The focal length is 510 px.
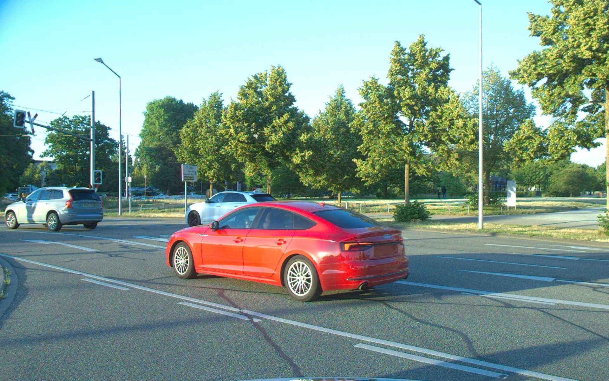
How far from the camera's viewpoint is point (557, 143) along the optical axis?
21161mm

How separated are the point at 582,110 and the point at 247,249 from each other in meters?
17.5

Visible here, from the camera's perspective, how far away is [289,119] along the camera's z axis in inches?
1266

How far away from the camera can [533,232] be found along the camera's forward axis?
19.6 meters

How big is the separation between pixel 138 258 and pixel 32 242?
6375 mm

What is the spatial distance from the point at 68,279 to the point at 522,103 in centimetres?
2892

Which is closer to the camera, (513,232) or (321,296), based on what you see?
(321,296)

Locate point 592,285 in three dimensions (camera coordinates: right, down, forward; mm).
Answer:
(5000, 1647, 9034)

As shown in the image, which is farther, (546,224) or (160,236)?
(546,224)

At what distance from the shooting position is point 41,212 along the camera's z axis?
21.4 metres

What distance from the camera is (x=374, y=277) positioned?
6.72 metres

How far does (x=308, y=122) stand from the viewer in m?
33.8

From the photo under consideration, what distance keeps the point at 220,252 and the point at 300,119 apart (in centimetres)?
2543

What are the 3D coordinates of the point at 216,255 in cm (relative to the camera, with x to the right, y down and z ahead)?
(-156, 109, 854)

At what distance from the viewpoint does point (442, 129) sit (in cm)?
2669

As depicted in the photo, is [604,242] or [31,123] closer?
[604,242]

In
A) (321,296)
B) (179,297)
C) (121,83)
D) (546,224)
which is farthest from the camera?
(121,83)

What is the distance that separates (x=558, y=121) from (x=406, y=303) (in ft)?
54.9

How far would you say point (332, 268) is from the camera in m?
6.97

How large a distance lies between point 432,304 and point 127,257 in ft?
25.7

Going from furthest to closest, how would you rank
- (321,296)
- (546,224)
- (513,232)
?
(546,224) → (513,232) → (321,296)

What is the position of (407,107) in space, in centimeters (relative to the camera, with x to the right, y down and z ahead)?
(476, -369, 2487)

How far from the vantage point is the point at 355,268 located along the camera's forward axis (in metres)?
6.81
